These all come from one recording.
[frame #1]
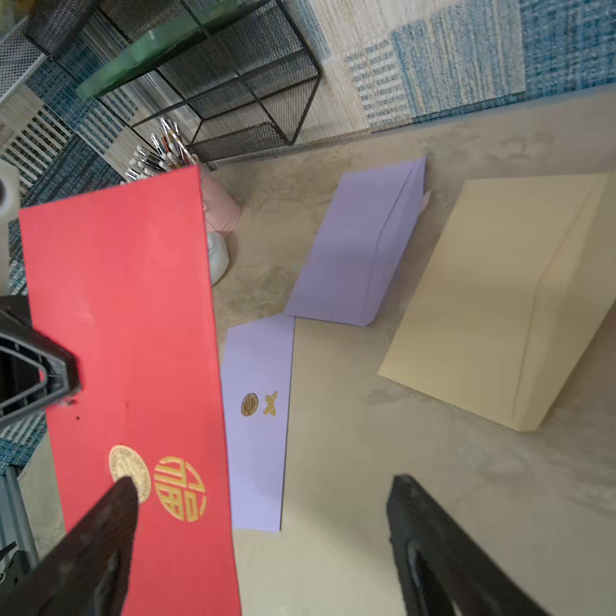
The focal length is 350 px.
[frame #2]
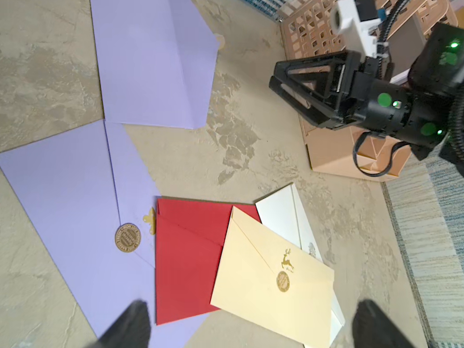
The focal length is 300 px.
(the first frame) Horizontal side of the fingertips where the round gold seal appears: left
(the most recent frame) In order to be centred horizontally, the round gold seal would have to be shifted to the right.
